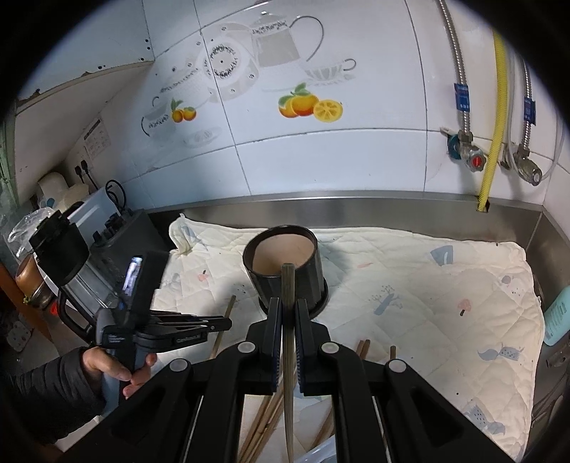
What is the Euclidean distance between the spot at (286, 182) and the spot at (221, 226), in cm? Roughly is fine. roughly 18 centimetres
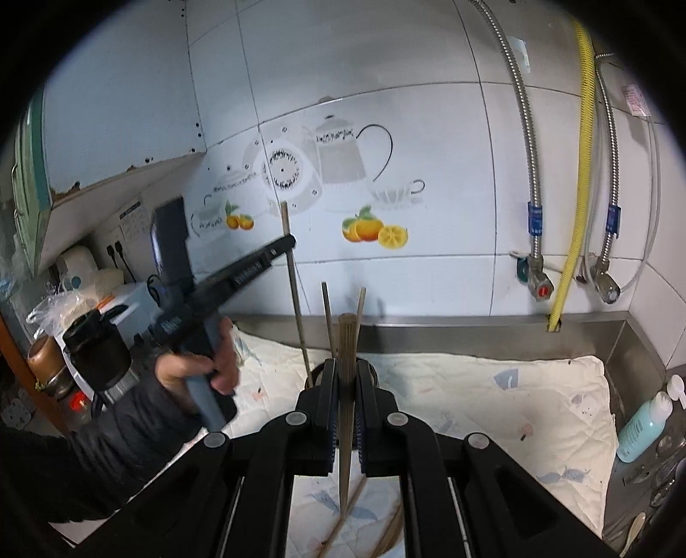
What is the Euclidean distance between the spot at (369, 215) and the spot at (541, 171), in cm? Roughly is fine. roughly 27 centimetres
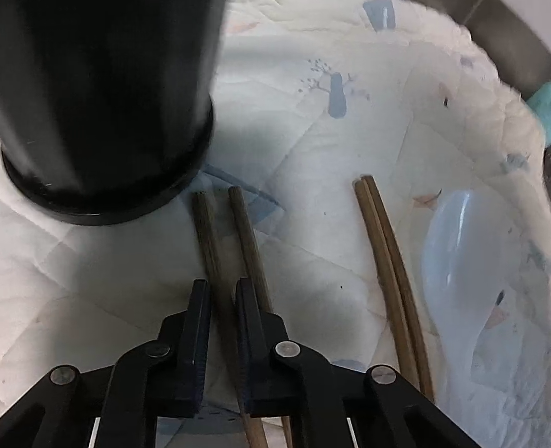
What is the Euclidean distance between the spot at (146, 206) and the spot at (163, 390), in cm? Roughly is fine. roughly 8 centimetres
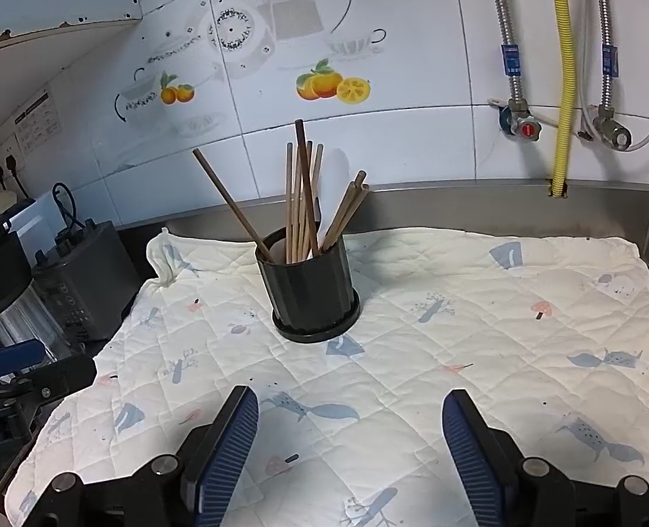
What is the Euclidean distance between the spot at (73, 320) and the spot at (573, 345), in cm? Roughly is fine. roughly 73 centimetres
